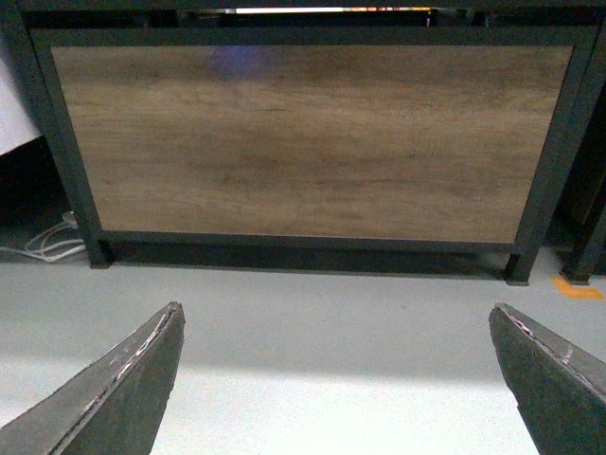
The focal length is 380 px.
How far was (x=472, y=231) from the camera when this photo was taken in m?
0.850

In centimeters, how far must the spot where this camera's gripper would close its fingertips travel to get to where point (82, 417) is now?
5.9

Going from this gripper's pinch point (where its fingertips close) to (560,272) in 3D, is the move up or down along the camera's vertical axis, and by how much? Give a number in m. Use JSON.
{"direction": "down", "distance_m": 0.079}

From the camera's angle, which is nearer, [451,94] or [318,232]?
[451,94]

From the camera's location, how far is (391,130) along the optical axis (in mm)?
745

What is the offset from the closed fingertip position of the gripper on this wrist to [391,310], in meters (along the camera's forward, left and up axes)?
(0.734, -0.188, -0.151)

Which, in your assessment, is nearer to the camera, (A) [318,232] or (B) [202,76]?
(B) [202,76]

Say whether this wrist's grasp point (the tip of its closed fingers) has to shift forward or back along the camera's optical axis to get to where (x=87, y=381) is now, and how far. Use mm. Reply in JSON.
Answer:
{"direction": "back", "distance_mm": 30}

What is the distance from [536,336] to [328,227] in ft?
2.582

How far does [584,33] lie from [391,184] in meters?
0.417

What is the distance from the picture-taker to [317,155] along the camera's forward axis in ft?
2.559

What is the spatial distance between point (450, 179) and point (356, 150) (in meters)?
0.209

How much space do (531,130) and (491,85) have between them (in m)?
0.126

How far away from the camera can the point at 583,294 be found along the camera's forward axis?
87.0 centimetres

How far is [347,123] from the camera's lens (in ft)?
2.437

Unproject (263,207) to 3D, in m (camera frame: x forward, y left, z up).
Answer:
(0.851, 0.088, 0.056)

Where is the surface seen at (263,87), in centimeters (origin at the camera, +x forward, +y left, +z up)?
(71.8, 7.5, 27.5)

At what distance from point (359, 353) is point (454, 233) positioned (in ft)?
1.151

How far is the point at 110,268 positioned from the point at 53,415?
3.332ft

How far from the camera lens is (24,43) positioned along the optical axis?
0.712 meters

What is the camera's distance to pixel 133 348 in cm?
7.9

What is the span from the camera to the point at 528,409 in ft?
0.280

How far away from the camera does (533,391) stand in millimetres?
83

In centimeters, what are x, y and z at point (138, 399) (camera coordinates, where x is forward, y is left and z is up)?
(7.7, 3.4, -3.5)
